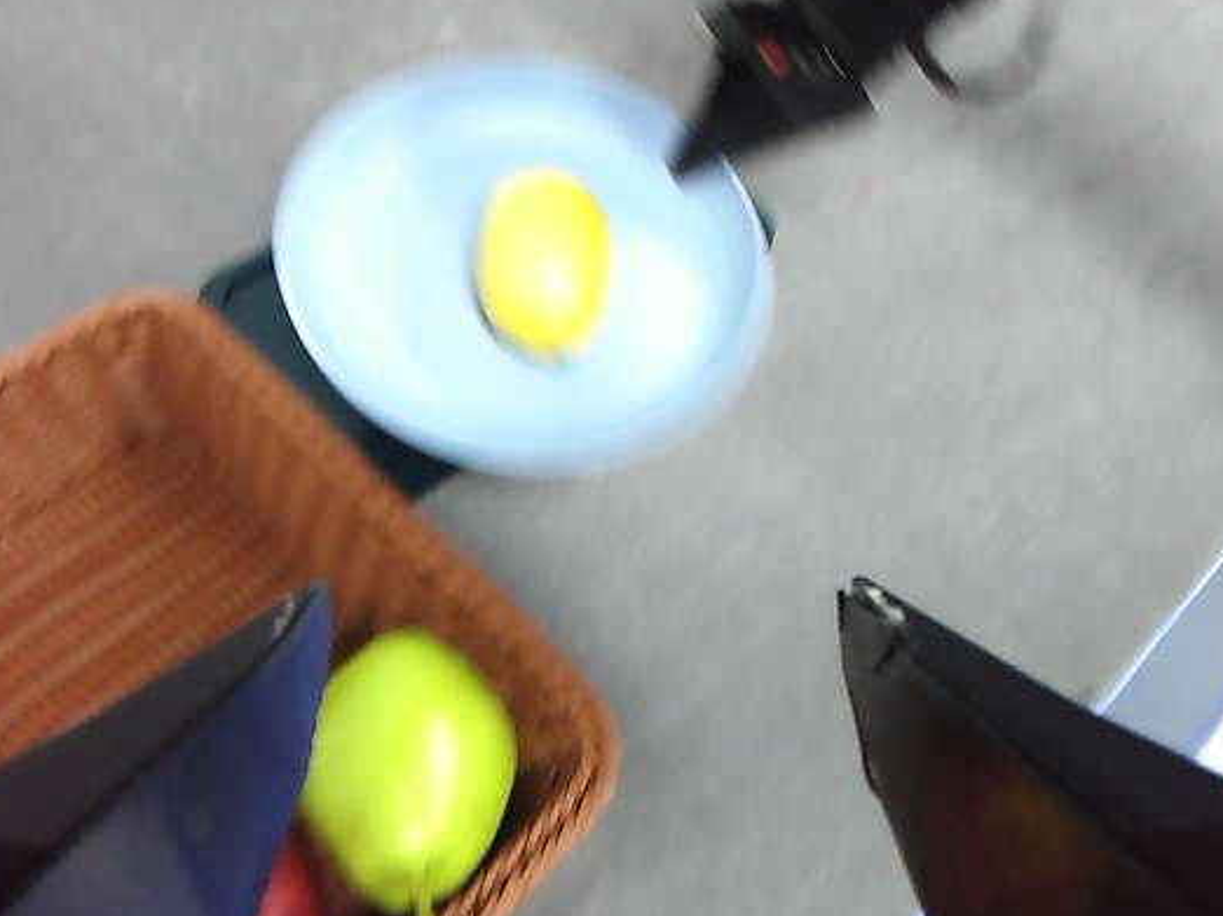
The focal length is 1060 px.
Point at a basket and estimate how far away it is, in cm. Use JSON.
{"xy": [59, 530], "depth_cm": 45.3}
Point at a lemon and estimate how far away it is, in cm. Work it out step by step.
Pixel: (549, 242)
Opposite edges: (479, 257), (610, 269)
Size in pixels = √((610 − 479)² + (269 − 257)²) = 132 px
Actual size ≈ 6.0 cm
Depth = focal length × actual size ÷ size in pixels = 1060 × 6.0 ÷ 132 = 48.2 cm
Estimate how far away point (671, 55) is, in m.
0.65
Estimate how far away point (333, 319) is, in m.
0.48
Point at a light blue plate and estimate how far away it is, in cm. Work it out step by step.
Pixel: (387, 188)
Opposite edges: (275, 267), (769, 267)
Size in pixels = 769 − 275 = 494 px
Actual size ≈ 22.6 cm
Depth = focal length × actual size ÷ size in pixels = 1060 × 22.6 ÷ 494 = 48.5 cm
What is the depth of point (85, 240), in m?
0.55
